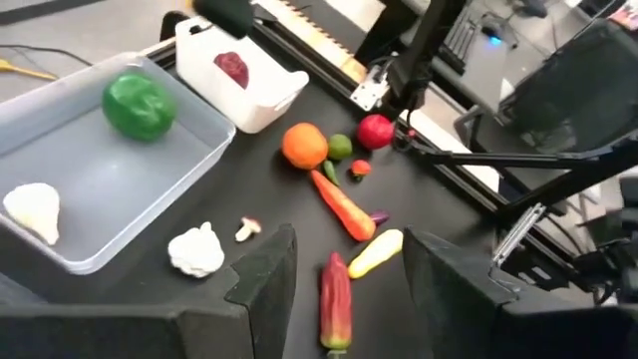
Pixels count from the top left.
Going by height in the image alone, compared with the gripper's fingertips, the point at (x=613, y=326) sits lower.
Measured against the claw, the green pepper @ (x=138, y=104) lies left.
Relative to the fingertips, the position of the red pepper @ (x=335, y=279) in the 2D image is lower.
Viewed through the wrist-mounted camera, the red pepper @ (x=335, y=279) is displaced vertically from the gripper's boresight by 0.22 m down.
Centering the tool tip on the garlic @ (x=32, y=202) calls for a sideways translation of 0.31 m to the left.
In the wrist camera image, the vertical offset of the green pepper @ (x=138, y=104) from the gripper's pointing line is 0.01 m up.
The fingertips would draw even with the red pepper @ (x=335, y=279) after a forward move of 0.28 m.
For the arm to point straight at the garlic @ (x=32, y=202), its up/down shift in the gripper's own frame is 0.08 m down.
